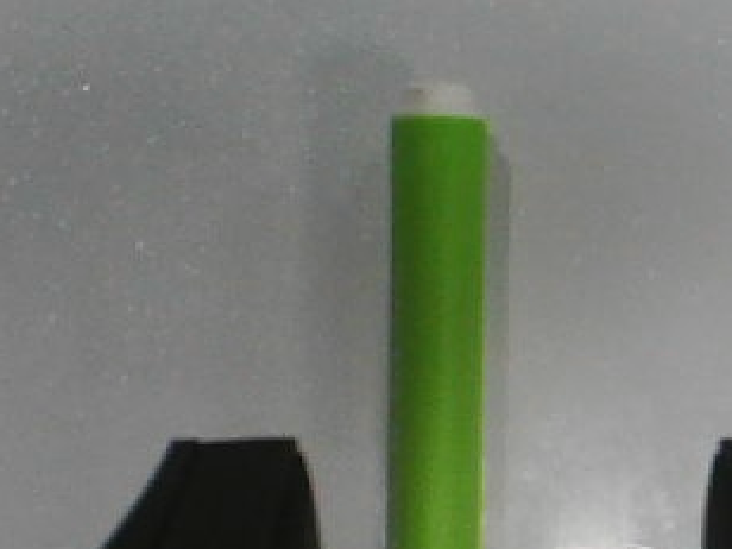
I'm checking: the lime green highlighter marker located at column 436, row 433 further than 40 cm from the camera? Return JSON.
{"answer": false}
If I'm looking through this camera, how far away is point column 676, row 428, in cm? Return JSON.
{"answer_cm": 19.9}
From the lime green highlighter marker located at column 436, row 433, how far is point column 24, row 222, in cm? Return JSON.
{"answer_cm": 7.9}
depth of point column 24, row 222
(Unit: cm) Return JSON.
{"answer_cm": 20.7}
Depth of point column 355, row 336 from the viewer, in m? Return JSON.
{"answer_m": 0.203}
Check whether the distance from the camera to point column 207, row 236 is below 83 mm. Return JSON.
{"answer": false}
